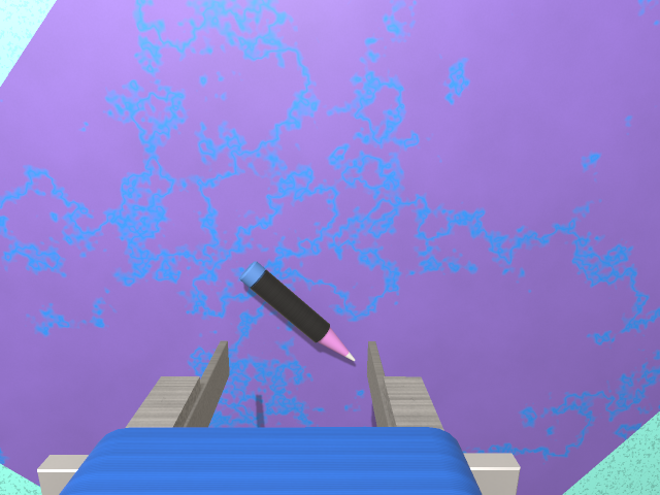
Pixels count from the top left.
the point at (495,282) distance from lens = 24.2 centimetres
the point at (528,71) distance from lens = 21.4 centimetres
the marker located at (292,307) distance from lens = 22.7 centimetres
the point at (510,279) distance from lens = 24.2 centimetres
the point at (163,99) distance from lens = 21.0 centimetres
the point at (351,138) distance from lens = 21.9 centimetres
